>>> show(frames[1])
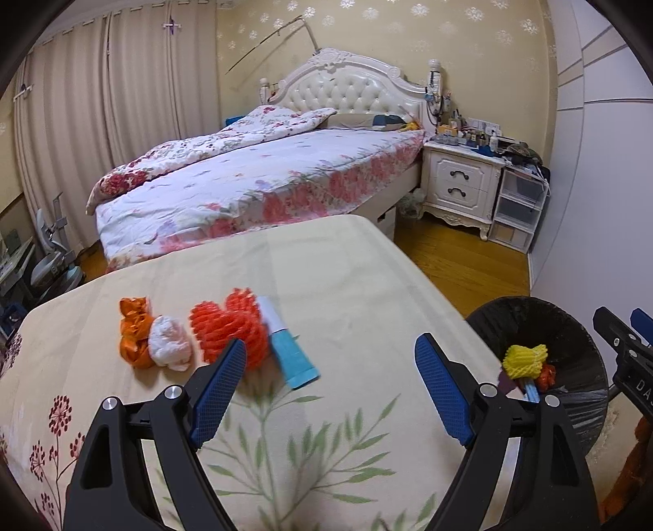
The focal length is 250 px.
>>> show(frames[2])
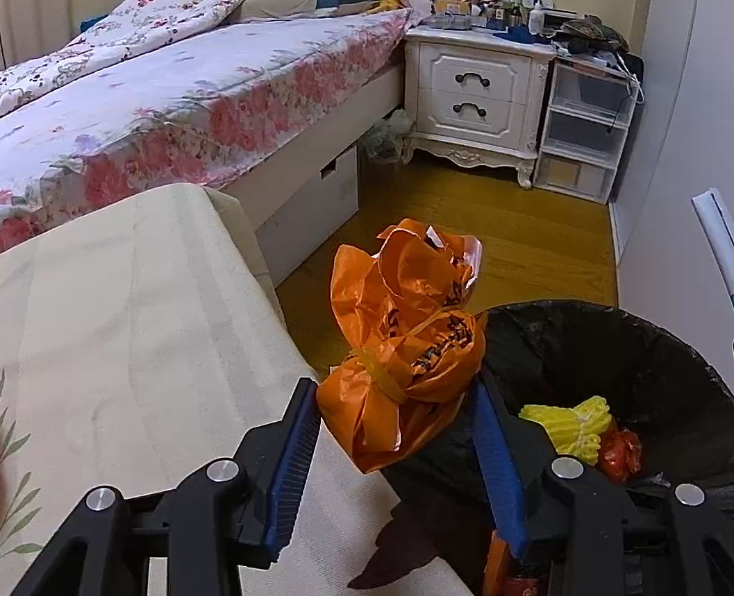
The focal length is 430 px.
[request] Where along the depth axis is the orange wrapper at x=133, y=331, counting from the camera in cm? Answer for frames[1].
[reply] 16.4
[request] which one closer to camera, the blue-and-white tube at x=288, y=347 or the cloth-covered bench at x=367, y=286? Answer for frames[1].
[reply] blue-and-white tube
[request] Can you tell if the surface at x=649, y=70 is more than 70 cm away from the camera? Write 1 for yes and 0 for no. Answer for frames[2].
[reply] 1
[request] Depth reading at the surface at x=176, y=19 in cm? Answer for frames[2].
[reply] 140.5
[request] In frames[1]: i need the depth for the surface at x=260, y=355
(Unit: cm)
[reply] 16.4
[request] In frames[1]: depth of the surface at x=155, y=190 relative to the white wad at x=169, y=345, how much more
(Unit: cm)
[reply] 54.2
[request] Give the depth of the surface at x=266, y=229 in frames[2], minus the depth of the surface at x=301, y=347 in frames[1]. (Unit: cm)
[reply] 80.4
